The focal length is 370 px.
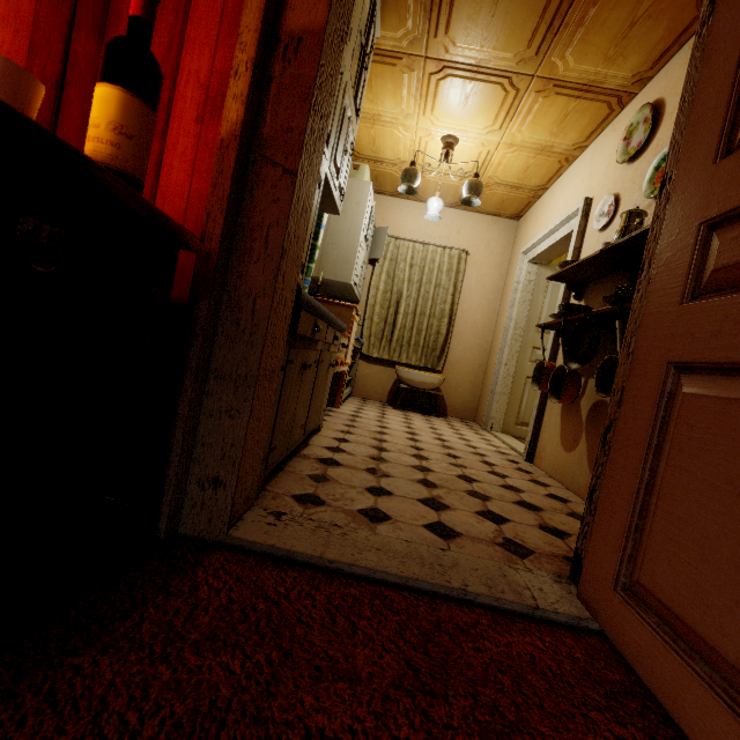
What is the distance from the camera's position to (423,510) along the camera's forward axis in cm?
165

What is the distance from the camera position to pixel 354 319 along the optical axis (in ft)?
11.4

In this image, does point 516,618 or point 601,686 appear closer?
point 601,686

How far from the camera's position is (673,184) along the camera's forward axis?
3.57 ft

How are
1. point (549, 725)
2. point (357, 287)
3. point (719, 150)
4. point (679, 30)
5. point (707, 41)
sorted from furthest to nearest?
point (357, 287)
point (679, 30)
point (707, 41)
point (719, 150)
point (549, 725)

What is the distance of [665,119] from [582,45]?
74 cm

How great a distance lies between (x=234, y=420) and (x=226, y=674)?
1.90 feet

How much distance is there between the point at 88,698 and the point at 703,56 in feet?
6.80

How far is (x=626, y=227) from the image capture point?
219 centimetres

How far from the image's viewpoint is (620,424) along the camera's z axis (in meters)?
1.10

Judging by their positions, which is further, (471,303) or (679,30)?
(471,303)

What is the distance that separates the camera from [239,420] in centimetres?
106

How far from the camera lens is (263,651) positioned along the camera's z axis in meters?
0.74

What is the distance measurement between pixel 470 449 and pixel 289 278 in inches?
101

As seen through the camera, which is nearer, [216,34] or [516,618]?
[516,618]

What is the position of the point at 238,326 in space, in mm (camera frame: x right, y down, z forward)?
(-374, -123, 1054)

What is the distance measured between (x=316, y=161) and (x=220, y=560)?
48.2 inches

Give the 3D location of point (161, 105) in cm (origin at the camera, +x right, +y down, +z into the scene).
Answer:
(-63, -79, 111)

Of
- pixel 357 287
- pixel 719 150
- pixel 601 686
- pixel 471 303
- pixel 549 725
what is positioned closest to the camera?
pixel 549 725

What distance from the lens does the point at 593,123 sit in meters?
3.12

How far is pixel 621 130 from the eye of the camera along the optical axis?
2.87 meters

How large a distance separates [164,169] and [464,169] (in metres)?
3.92

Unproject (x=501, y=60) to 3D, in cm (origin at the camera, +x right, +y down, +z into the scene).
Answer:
(96, -226, 270)
